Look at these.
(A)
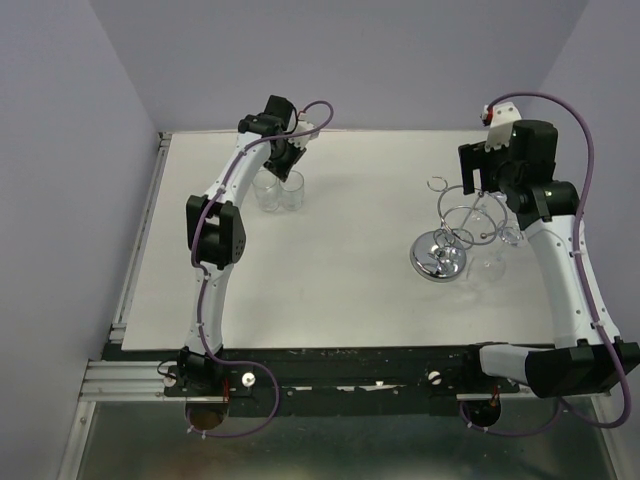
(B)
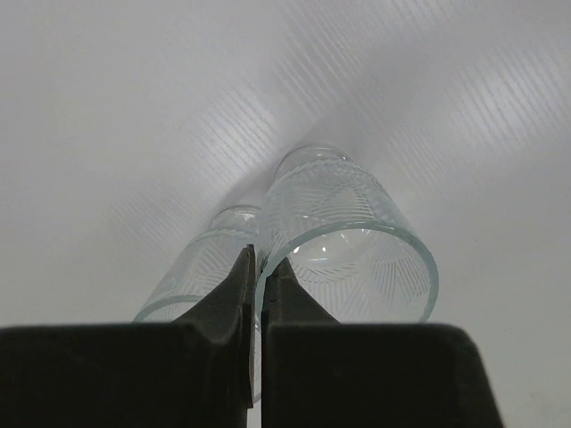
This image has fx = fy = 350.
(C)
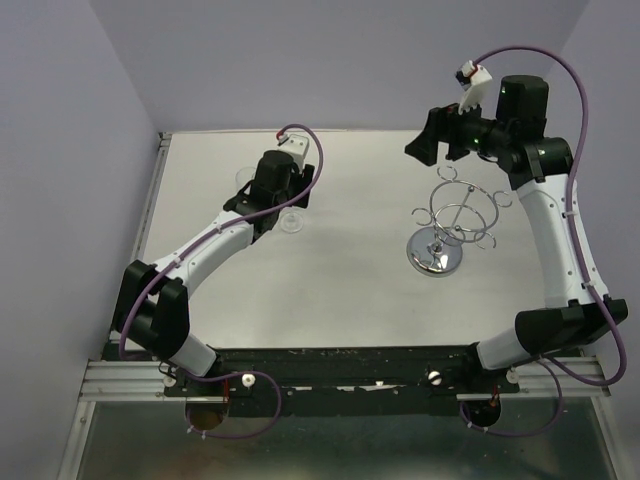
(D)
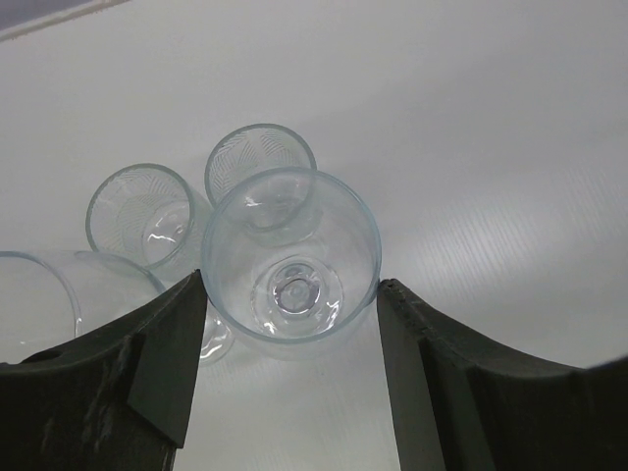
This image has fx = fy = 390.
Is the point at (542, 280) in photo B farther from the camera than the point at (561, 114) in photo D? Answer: no
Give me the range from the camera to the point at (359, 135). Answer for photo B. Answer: roughly 220 millimeters
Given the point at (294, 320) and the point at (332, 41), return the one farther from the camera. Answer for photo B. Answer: the point at (332, 41)
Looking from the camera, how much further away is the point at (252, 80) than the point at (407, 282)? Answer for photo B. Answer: roughly 47 millimeters
